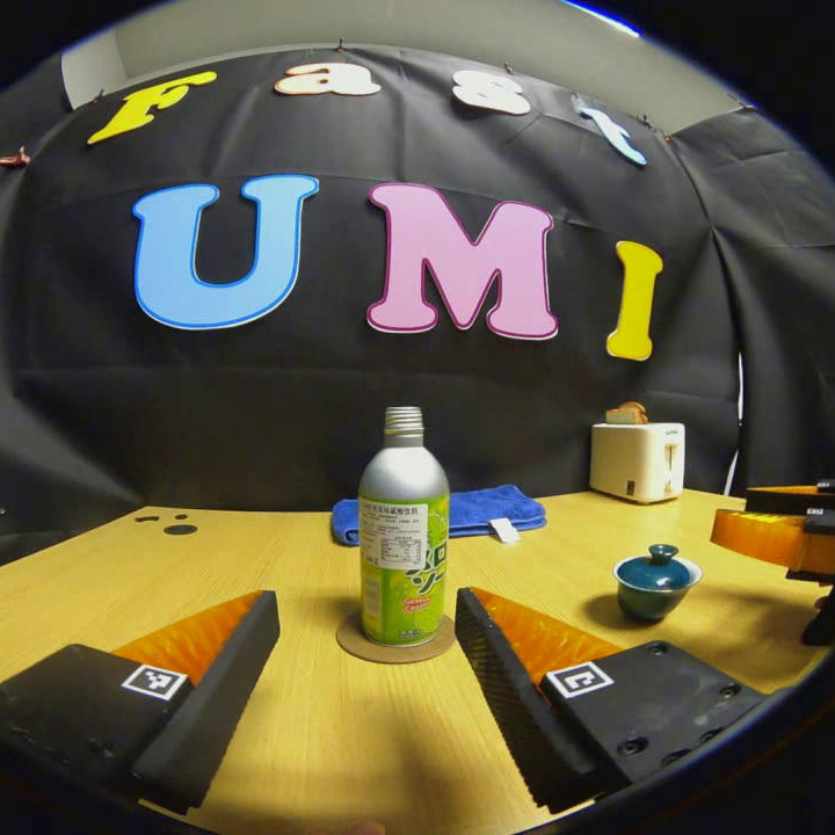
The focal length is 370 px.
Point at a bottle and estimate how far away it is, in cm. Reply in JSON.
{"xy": [405, 483], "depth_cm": 21.0}
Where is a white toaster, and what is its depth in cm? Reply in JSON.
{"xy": [637, 471], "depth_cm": 55.1}
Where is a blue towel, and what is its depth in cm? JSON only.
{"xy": [477, 506], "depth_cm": 57.3}
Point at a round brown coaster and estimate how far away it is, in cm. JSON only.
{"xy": [358, 645], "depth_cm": 22.3}
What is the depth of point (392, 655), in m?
0.208
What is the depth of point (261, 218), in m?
0.473
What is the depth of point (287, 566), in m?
0.391
